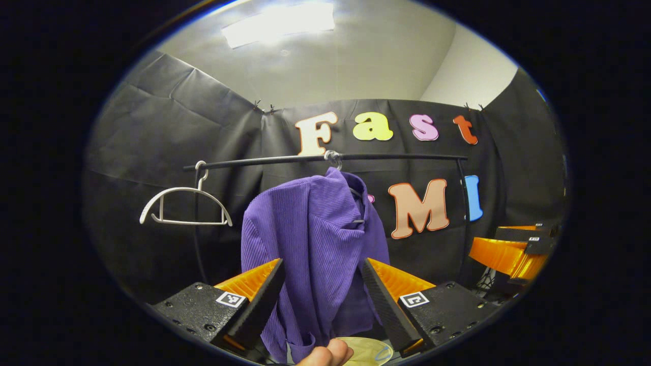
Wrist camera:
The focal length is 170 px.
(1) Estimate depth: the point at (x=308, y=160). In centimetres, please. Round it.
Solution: 37cm
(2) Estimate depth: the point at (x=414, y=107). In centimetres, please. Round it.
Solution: 84cm
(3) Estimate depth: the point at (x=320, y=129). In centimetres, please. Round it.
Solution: 87cm
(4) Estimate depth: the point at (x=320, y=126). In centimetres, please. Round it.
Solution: 89cm
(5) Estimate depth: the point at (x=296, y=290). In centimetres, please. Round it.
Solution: 21cm
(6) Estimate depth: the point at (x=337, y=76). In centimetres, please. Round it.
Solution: 156cm
